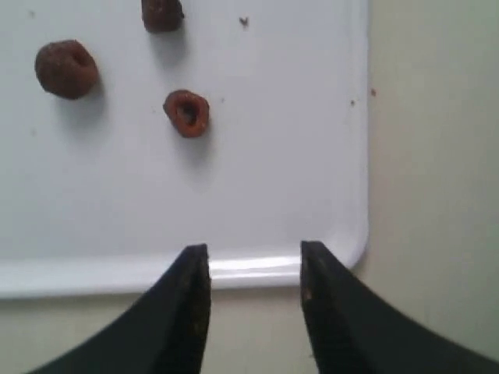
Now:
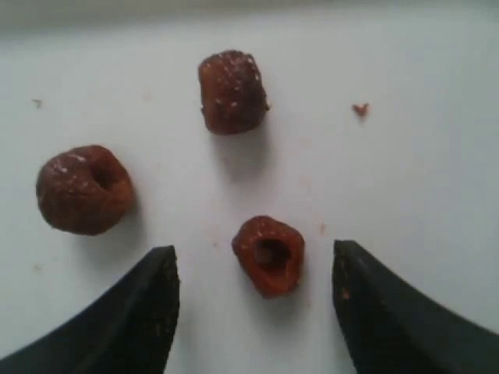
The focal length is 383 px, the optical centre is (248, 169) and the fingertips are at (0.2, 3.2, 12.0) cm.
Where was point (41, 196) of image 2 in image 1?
[38, 69]
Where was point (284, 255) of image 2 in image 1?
[195, 111]
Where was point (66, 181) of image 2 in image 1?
[56, 58]
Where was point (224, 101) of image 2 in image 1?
[155, 7]
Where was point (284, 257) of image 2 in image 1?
[196, 113]
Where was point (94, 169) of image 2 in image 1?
[73, 54]
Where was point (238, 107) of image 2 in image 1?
[163, 11]
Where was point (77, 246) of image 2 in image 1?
[60, 110]
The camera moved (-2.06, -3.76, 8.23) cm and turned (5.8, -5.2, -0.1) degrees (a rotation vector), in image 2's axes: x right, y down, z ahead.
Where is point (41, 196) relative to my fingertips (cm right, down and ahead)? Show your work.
Match in image 1: (38, 69)
Lens distortion: small
Without the rotation = (38, 69) rotated by (-5.8, 5.2, 0.1) degrees = (85, 113)
Shift in y = 113 − 196 = -83 px
Pixels from centre = 113 − 169 = -56 px
Depth = (focal length × move down − pixels from centre × move ahead) ÷ shift = (383 × (-3.76) − (-56) × 8.23) ÷ (-83) = (-1440.08 − (-460.88)) ÷ (-83) = -979.2 ÷ (-83) = 11.8 cm
Right of the camera = (x − centre x) × depth ÷ focal length = (41 − 248) × 11.8 ÷ 383 = -6.4 cm
Down from the camera = (y − centre y) × depth ÷ focal length = (196 − 169) × 11.8 ÷ 383 = 0.8 cm
From the fingertips = (right, down, depth) − fingertips = (-6.4, 0.8, 11.8) − (0.2, 3.2, 12.0) = (-6.6, -2.4, -0.2) cm
If I closed now, would that point be between the fingertips? no
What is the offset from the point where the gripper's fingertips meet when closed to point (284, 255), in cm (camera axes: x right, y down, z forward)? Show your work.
Match in image 1: (195, 111)
Lens distortion: small
Without the rotation = (195, 111) rotated by (-5.8, 5.2, 0.1) degrees = (231, 150)
Shift in y = 150 − 255 = -105 px
Pixels from centre = 150 − 169 = -19 px
Depth = (focal length × move down − pixels from centre × move ahead) ÷ shift = (383 × (-3.76) − (-19) × 8.23) ÷ (-105) = (-1440.08 − (-156.37)) ÷ (-105) = -1283.71 ÷ (-105) = 12.2 cm
Right of the camera = (x − centre x) × depth ÷ focal length = (284 − 248) × 12.2 ÷ 383 = 1.1 cm
Down from the camera = (y − centre y) × depth ÷ focal length = (255 − 169) × 12.2 ÷ 383 = 2.7 cm
From the fingertips = (right, down, depth) − fingertips = (1.1, 2.7, 12.2) − (0.2, 3.2, 12.0) = (0.9, -0.5, 0.2) cm
If I closed now, would that point be between the fingertips? yes
